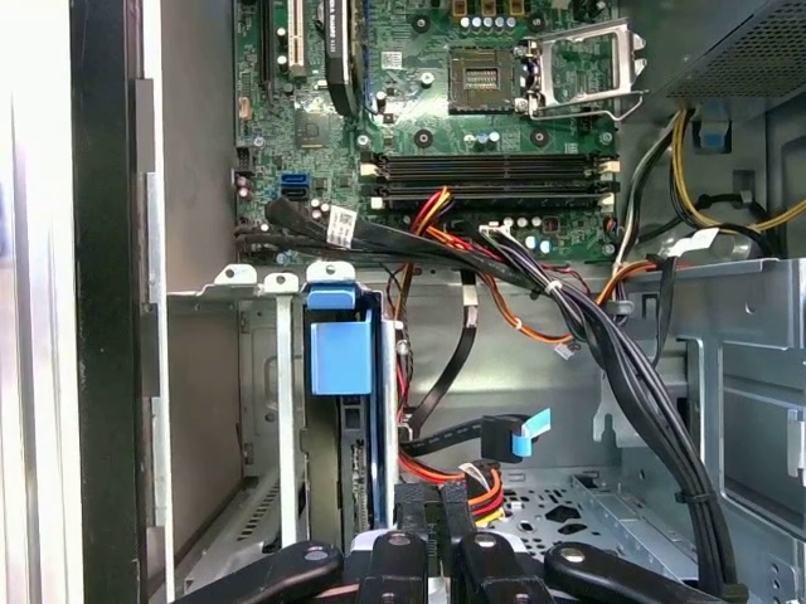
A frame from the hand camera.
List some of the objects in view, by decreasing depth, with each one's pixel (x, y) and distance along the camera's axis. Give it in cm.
- green motherboard: [440, 79]; 31.9 cm
- metal CPU socket bracket: [540, 102]; 31.5 cm
- blue SATA port: [291, 180]; 31.2 cm
- black memory slot: [446, 170]; 31.1 cm
- black memory slot: [265, 18]; 30.9 cm
- yellow cable: [679, 130]; 30.4 cm
- orange wire: [605, 295]; 30.0 cm
- black memory slot: [470, 199]; 29.4 cm
- yellow cable: [445, 195]; 25.7 cm
- black cable bundle: [368, 238]; 24.7 cm
- black cable bundle: [640, 391]; 21.8 cm

